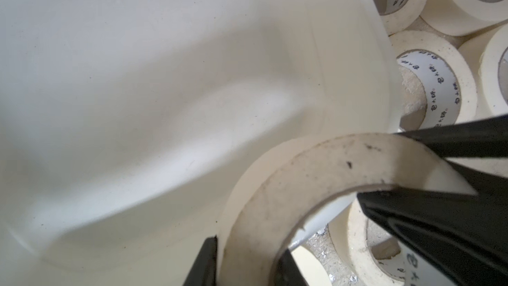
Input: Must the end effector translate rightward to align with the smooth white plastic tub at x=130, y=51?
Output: No.
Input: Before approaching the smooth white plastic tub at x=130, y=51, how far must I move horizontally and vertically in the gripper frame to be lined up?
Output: Left 11.2 cm, up 4.2 cm.
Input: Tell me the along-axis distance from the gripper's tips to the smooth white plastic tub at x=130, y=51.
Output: Approx. 16.6 cm.
